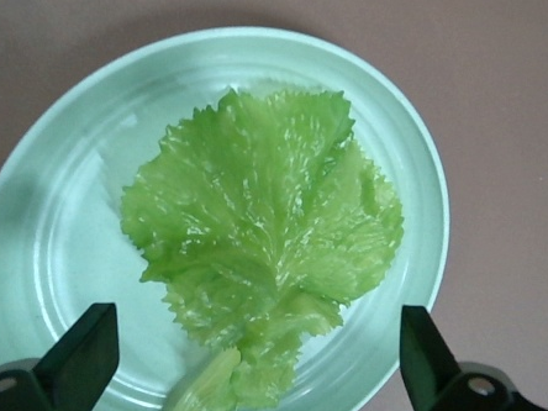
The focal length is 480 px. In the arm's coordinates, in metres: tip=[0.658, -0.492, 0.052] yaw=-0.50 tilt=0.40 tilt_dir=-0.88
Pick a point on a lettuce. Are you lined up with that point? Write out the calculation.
Lettuce: pixel (259, 246)
Going straight down, the gripper lands at: (227, 275)
Error right in the picture: about 0.015 m
Error up in the picture: about 0.010 m
Picture right, in the arm's axes = (cos(yaw), sin(yaw)) = (cos(-0.50), sin(-0.50)) = (0.878, -0.479)
Picture up, in the arm's axes = (-sin(yaw), cos(yaw)) = (0.479, 0.878)
Move = error right * picture right + error up * picture up = 0.015 * (0.878, -0.479) + 0.010 * (0.479, 0.878) = (0.018, 0.002) m
Goal = tip + move = (0.658, -0.492) + (0.018, 0.002) = (0.676, -0.490) m
Distance to move = sqrt(0.018^2 + 0.002^2) = 0.018 m
Lined up (within 0.02 m)? 0.018 < 0.02, so yes
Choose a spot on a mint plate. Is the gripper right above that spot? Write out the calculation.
Mint plate: pixel (27, 220)
Going straight down, the gripper lands at: (227, 275)
Error right in the picture: about -0.072 m
Error up in the picture: about 0.036 m
Picture right, in the arm's axes = (cos(yaw), sin(yaw)) = (cos(-0.50), sin(-0.50)) = (0.878, -0.479)
Picture up, in the arm's axes = (-sin(yaw), cos(yaw)) = (0.479, 0.878)
Move = error right * picture right + error up * picture up = -0.072 * (0.878, -0.479) + 0.036 * (0.479, 0.878) = (-0.046, 0.066) m
Goal = tip + move = (0.658, -0.492) + (-0.046, 0.066) = (0.612, -0.426) m
Distance to move = sqrt((-0.046)^2 + 0.066^2) = 0.080 m
Lined up (within 0.02 m)? 0.080 >= 0.02, so no
